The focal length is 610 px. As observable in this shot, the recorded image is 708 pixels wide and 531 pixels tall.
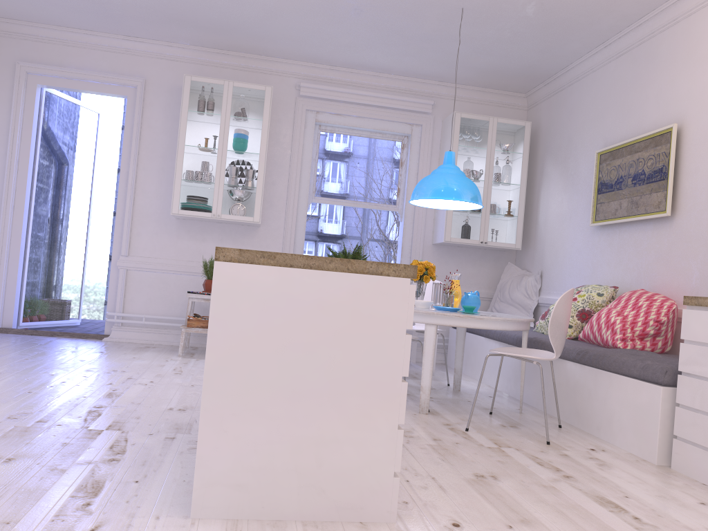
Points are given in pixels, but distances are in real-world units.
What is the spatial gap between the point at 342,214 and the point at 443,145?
3528mm

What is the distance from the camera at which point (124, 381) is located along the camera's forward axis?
13.0ft

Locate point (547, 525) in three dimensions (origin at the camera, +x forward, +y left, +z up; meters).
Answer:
(2.09, -0.66, -0.89)

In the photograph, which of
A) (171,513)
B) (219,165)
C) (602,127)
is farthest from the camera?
(219,165)

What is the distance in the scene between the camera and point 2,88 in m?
5.78

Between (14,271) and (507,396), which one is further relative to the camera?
(14,271)

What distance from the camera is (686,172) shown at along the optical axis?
161 inches

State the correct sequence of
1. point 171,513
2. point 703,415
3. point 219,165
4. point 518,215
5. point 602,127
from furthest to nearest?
1. point 518,215
2. point 219,165
3. point 602,127
4. point 703,415
5. point 171,513

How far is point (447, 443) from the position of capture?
3086 mm

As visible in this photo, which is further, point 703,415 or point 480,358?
point 480,358

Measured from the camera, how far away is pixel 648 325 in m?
3.83

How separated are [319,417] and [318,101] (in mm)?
4818

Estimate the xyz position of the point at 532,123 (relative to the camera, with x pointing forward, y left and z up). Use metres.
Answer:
(6.51, -1.89, 1.51)

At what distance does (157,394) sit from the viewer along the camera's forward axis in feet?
12.0

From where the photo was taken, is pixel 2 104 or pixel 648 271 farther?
pixel 2 104

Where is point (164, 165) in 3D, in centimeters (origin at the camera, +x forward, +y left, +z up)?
(601, 186, 98)

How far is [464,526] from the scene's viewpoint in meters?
2.02

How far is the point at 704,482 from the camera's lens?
276cm

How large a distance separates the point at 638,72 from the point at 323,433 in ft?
13.5

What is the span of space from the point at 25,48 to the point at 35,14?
1.33 ft

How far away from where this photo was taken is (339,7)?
4.87 meters

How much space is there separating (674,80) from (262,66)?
3.75m

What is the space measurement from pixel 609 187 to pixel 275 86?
3.34 metres
